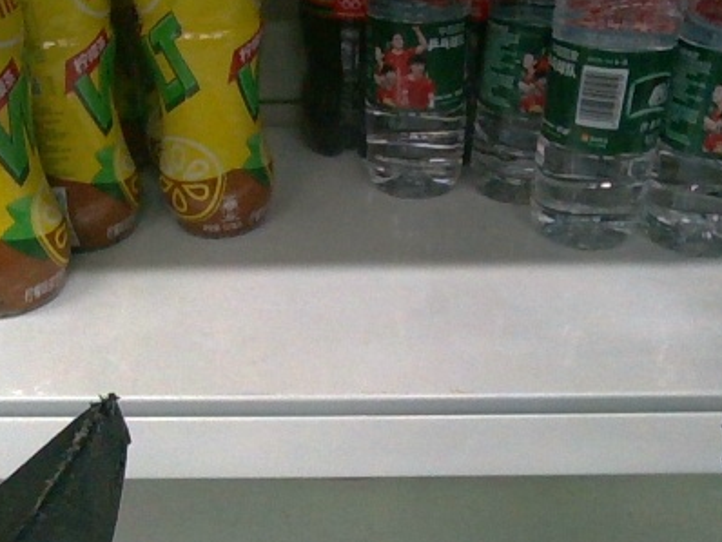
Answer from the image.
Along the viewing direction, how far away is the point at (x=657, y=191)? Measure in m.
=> 0.410 m
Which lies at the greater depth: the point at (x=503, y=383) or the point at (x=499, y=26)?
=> The point at (x=499, y=26)
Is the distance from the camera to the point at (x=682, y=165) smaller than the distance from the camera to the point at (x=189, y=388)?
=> No
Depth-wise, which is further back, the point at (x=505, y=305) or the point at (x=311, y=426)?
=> The point at (x=505, y=305)
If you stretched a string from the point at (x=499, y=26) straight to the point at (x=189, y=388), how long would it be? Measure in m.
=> 0.275 m
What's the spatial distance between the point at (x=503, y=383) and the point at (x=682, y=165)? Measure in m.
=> 0.170 m
